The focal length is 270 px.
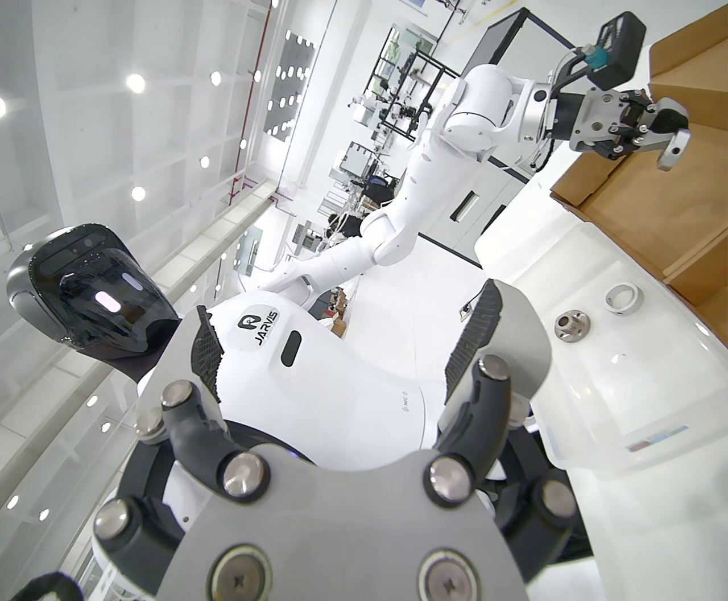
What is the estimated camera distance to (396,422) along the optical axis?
0.438 meters

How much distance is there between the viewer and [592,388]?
0.369 m

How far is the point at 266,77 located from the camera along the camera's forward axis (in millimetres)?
4982

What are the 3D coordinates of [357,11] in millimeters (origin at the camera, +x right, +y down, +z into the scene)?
(132, -4460, 4046)

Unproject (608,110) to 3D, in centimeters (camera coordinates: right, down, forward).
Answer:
(31.4, -22.0, 29.5)

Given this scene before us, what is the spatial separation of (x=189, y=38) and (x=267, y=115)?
200.5 centimetres

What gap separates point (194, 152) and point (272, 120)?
1838 millimetres

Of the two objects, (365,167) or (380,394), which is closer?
(380,394)

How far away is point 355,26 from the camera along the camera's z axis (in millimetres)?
4164

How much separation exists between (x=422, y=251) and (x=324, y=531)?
4.354 m

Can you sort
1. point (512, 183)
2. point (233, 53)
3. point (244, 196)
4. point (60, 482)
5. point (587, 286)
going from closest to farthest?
point (587, 286), point (512, 183), point (60, 482), point (233, 53), point (244, 196)

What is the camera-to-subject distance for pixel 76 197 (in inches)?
125.50

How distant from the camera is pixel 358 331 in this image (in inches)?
174.75

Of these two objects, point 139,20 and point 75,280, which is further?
point 139,20

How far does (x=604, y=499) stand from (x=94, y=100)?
4.873m

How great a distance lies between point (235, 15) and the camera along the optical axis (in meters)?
4.087

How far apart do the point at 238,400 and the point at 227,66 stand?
19.572 feet

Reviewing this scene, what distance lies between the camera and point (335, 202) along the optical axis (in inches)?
194.45

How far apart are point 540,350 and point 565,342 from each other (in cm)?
48.3

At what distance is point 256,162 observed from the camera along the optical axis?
6113mm

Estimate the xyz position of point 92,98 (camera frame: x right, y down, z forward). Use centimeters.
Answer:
(-294.1, -223.5, 290.2)

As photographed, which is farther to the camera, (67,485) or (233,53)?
(233,53)

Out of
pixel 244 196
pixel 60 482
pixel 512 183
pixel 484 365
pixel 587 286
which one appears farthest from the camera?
pixel 244 196
